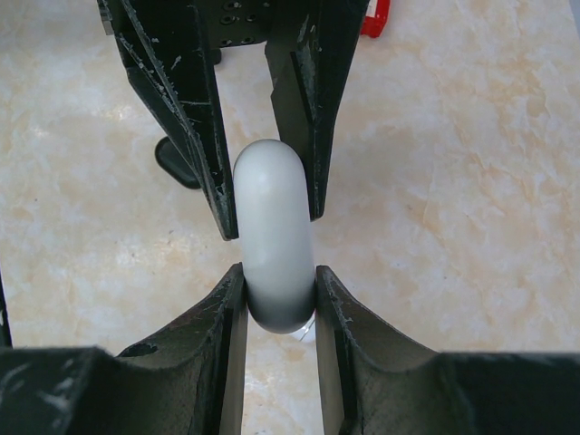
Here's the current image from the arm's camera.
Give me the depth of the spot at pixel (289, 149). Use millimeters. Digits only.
129
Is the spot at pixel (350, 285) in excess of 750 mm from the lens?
nope
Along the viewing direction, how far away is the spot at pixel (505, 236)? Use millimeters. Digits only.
441
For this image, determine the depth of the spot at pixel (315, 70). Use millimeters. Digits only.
119
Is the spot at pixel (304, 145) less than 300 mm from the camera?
yep
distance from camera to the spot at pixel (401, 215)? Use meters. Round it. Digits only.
0.44
